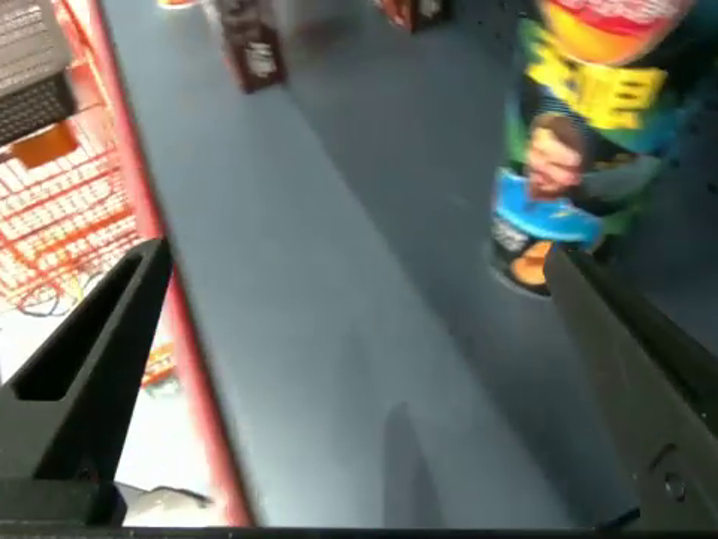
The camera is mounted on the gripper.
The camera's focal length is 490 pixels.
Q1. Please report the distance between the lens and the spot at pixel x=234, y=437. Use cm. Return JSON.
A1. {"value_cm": 25.7}

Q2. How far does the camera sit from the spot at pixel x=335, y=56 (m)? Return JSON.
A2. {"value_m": 0.456}

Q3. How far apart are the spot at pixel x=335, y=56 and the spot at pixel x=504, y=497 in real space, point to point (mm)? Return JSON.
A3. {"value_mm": 387}

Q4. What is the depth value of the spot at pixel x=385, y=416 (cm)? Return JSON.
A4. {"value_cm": 25.6}

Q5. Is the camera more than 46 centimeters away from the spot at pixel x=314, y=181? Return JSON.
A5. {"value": false}

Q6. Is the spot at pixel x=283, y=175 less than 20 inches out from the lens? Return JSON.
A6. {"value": true}

